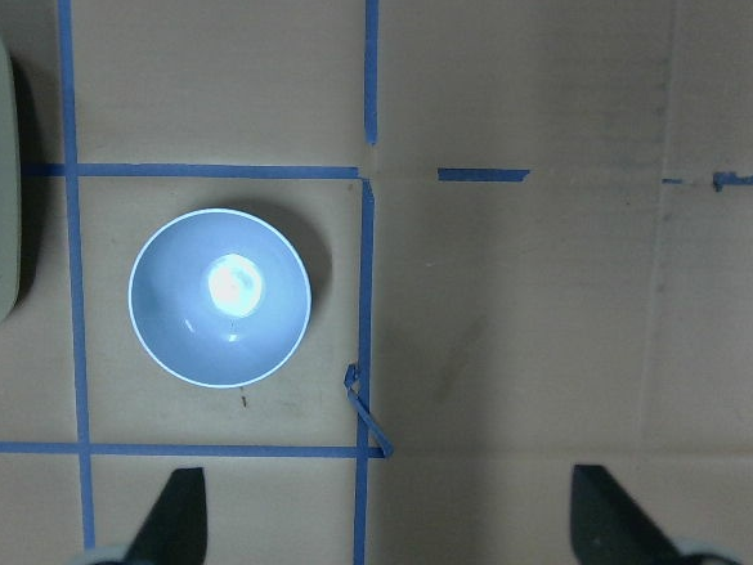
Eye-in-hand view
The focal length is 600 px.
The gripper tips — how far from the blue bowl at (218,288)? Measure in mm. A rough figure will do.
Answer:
approx. 356 mm
